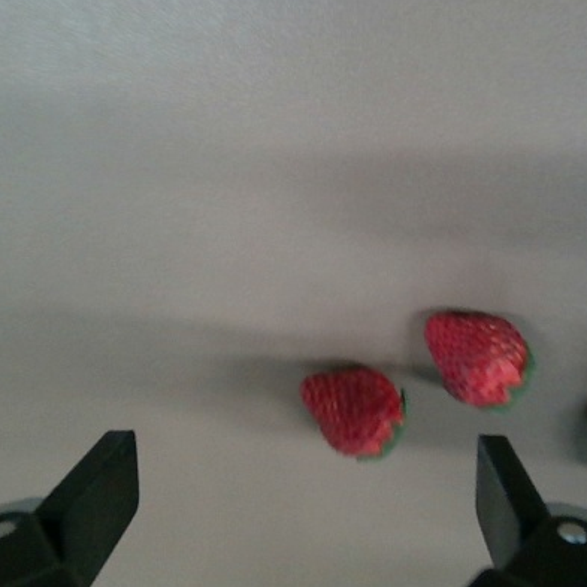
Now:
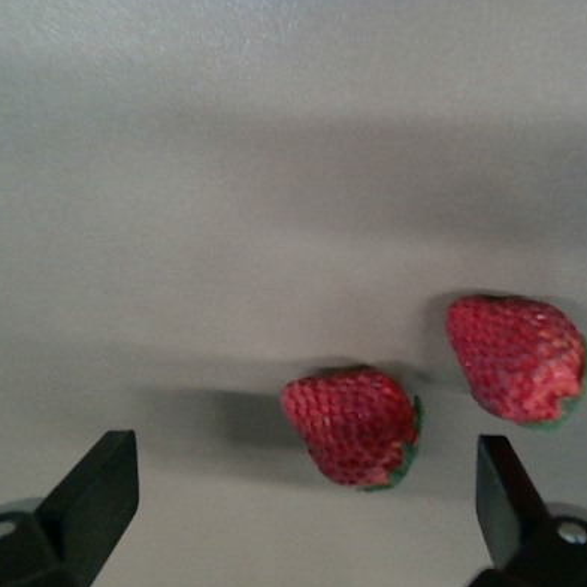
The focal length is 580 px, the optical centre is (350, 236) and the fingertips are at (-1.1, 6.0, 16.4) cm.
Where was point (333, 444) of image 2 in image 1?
[340, 423]
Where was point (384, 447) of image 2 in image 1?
[378, 426]
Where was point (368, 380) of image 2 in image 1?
[365, 375]
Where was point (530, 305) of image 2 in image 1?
[486, 319]
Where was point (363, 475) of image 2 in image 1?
[362, 446]
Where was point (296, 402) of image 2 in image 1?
[311, 392]
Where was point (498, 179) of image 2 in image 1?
[475, 207]
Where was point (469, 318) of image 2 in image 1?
[441, 329]
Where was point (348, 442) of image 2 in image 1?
[351, 422]
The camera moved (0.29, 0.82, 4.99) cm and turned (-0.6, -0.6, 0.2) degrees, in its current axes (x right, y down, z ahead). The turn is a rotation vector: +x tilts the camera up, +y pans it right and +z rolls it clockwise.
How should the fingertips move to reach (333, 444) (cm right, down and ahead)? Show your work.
Match in image 1: (340, 423)
Lens distortion: small
Corrected for the turn = (340, 423) rotated by (0.6, 0.6, -0.2) degrees = (347, 416)
Parallax in y = 416 − 444 = -28 px
Pixels from centre = 416 − 236 = 180 px
Depth = (focal length × move down − pixels from centre × move ahead) ÷ parallax = (580 × 0.82 − 180 × 4.99) ÷ (-28) = (475.6 − 898.2) ÷ (-28) = -422.6 ÷ (-28) = 15.1 cm
Right of the camera = (x − centre x) × depth ÷ focal length = (333 − 350) × 15.1 ÷ 580 = -0.4 cm
Down from the camera = (y − centre y) × depth ÷ focal length = (444 − 236) × 15.1 ÷ 580 = 5.4 cm
From the fingertips = (right, down, depth) − fingertips = (-0.4, 5.4, 15.1) − (-1.1, 6.0, 16.4) = (0.7, -0.6, -1.3) cm
Would closing now pinch that exact spot? yes
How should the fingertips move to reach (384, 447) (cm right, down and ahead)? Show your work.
Match in image 1: (378, 426)
Lens distortion: small
Corrected for the turn = (378, 426) rotated by (0.6, 0.6, -0.2) degrees = (385, 419)
Parallax in y = 419 − 447 = -28 px
Pixels from centre = 419 − 236 = 183 px
Depth = (focal length × move down − pixels from centre × move ahead) ÷ parallax = (580 × 0.82 − 183 × 4.99) ÷ (-28) = (475.6 − 913.17) ÷ (-28) = -437.57 ÷ (-28) = 15.6 cm
Right of the camera = (x − centre x) × depth ÷ focal length = (384 − 350) × 15.6 ÷ 580 = 0.9 cm
Down from the camera = (y − centre y) × depth ÷ focal length = (447 − 236) × 15.6 ÷ 580 = 5.7 cm
From the fingertips = (right, down, depth) − fingertips = (0.9, 5.7, 15.6) − (-1.1, 6.0, 16.4) = (2.0, -0.3, -0.8) cm
Would closing now pinch that exact spot? maybe
